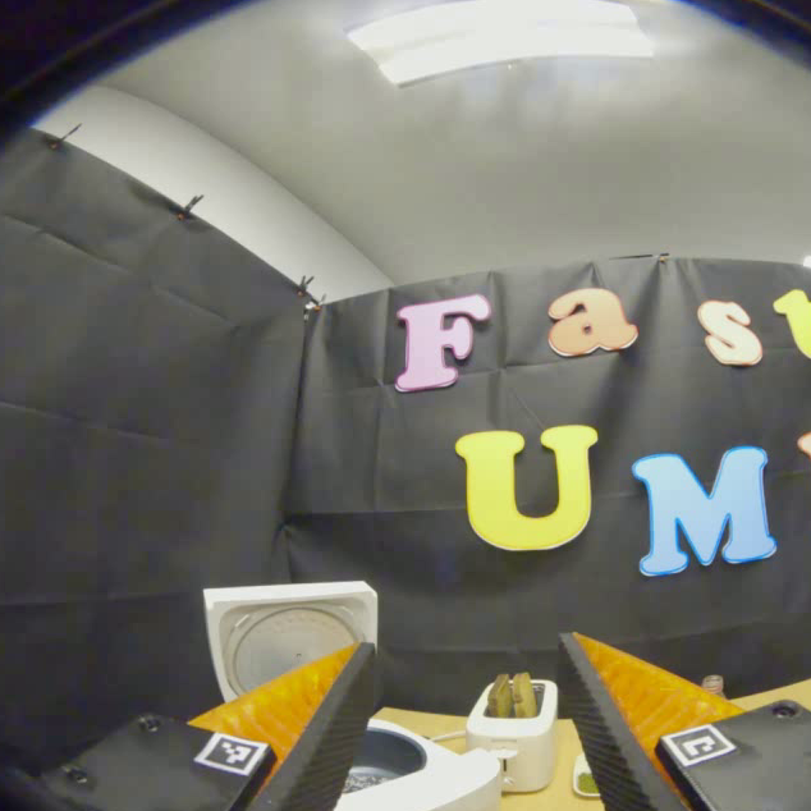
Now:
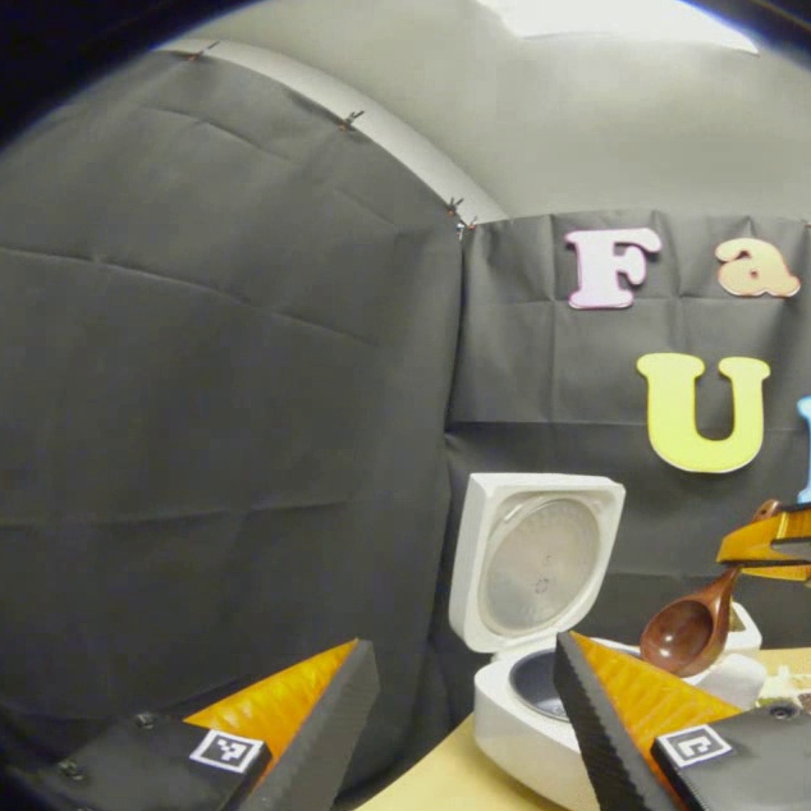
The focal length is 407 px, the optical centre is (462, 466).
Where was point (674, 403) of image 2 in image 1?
[493, 483]
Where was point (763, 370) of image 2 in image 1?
[589, 436]
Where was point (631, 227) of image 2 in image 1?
[462, 295]
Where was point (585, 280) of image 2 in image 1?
[411, 360]
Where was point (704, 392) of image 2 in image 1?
[525, 467]
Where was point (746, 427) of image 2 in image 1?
[572, 500]
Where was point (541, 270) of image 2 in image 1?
[373, 352]
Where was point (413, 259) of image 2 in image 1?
[250, 352]
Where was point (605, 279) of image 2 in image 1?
[431, 356]
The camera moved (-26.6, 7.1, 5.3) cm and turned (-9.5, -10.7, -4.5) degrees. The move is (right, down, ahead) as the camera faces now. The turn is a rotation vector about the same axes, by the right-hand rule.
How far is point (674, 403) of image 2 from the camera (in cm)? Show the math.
In image 1: (493, 483)
Lens distortion: too large to triangulate
Depth ≈ 90.9 cm
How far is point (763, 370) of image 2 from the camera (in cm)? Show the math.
In image 1: (589, 436)
Lens distortion: too large to triangulate
Depth ≈ 80.8 cm
